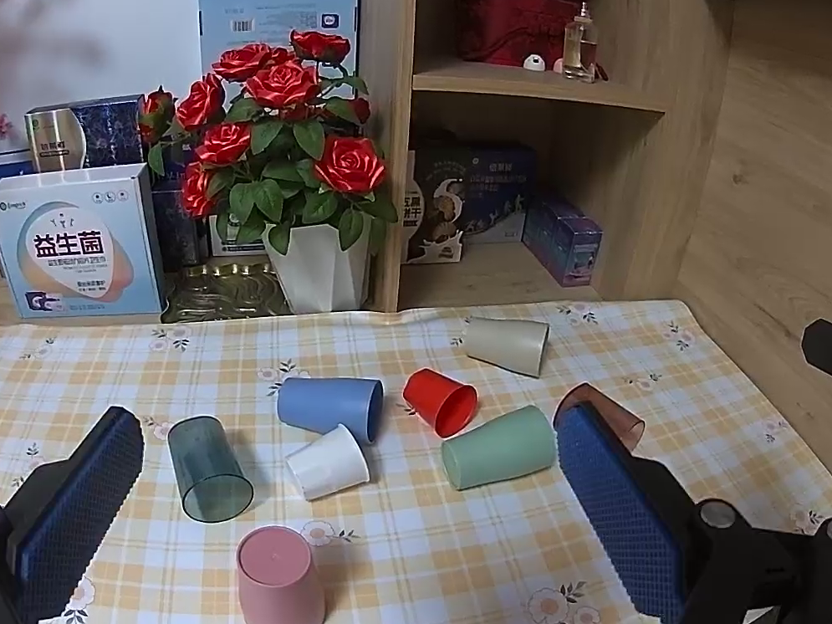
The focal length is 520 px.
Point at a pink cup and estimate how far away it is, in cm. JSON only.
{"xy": [278, 581], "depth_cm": 30.0}
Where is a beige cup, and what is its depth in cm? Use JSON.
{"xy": [508, 344], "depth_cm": 63.7}
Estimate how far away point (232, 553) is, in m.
0.417
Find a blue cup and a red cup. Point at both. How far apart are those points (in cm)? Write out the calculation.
Blue cup: pixel (332, 406), depth ≈ 52.5 cm
Red cup: pixel (441, 400), depth ≈ 53.6 cm
Difference in the image plane ≈ 11.7 cm
Depth difference = 53.6 - 52.5 = 1.1 cm
Straight-line distance = √(difference in the image plane² + depth difference²) = √(11.7² + 1.1²) = 11.8 cm
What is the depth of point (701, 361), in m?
0.659
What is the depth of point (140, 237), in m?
0.745
